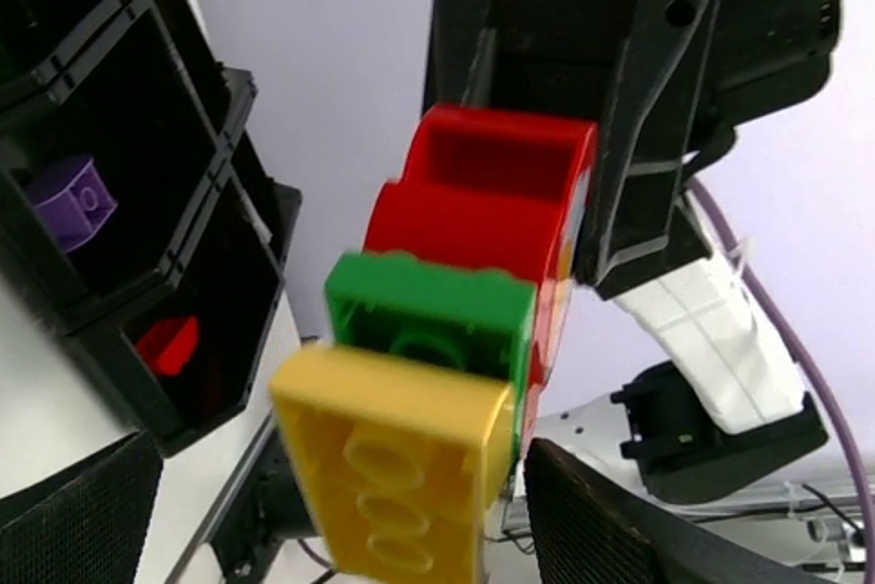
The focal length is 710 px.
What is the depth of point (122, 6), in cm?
40.8
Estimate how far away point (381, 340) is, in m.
0.106
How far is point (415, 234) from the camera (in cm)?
11.4
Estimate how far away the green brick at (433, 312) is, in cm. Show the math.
Real size ≈ 3.2 cm
Opposite edges: (338, 261), (528, 364)
Size in the image = √((528 - 338)² + (364 - 261)²) = 216 px
Depth = focal length · real size / size in the image = 710 · 3.2 / 216 = 10.5 cm
